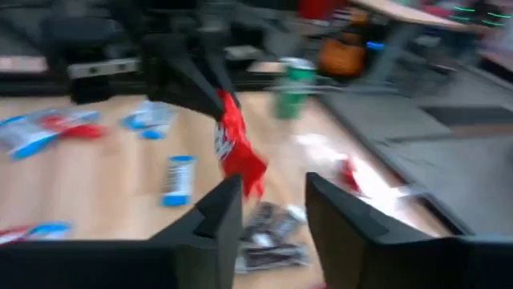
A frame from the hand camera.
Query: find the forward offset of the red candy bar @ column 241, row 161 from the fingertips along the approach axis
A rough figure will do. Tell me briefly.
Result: Roughly 5cm ahead of the tips.
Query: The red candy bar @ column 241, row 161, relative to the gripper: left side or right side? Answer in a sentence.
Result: That's left.
